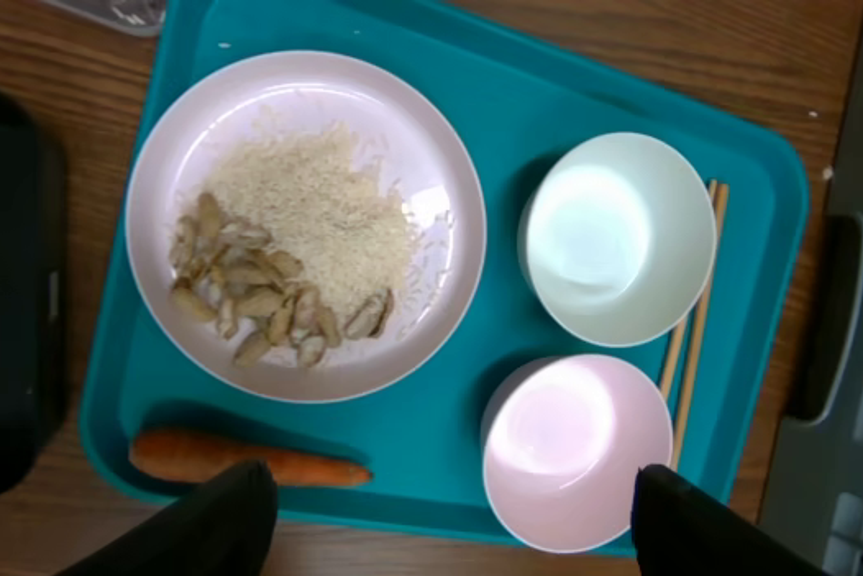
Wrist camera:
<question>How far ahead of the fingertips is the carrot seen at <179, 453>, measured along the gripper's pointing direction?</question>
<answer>140 mm</answer>
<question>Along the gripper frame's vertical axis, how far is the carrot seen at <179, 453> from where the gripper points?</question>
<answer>122 mm down</answer>
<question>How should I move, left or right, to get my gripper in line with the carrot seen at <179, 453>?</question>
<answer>Left</answer>
